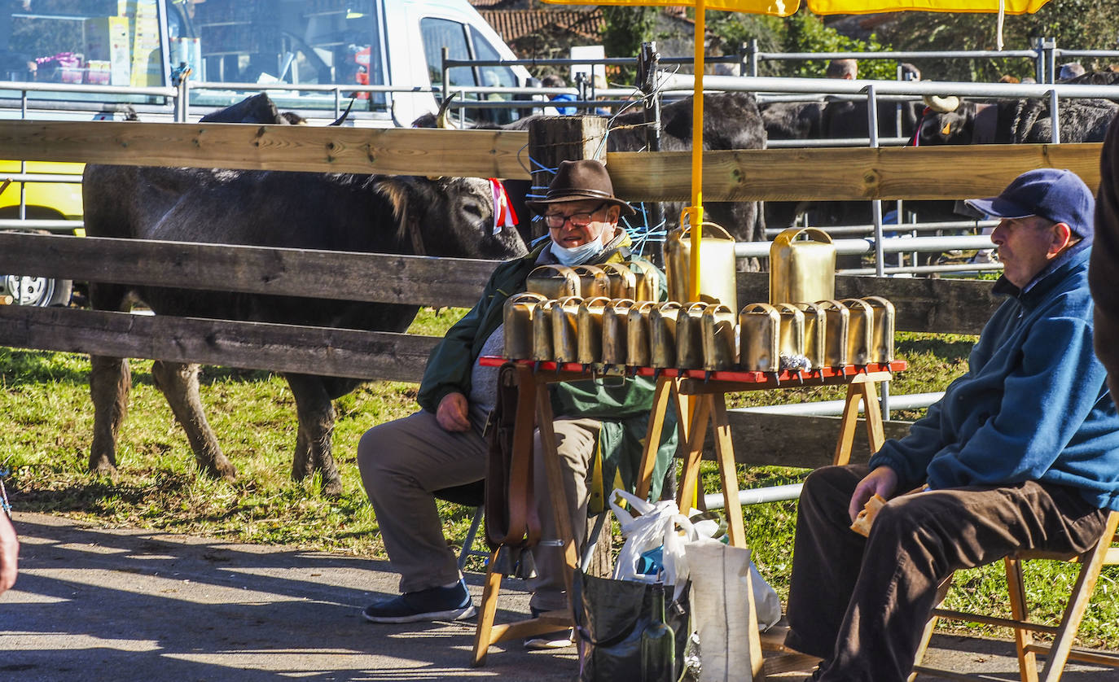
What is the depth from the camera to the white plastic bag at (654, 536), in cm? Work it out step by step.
Opposite edges: (674, 501), (674, 598)
Actual span across the line of sight ≈ 25.9 cm
Apparent span = 598 - 501 = 97 px
Focal length ≈ 2460 px
Distance from the camera = focal length * actual span / apparent span = 2460 * 25.9 / 97 = 656.8 cm
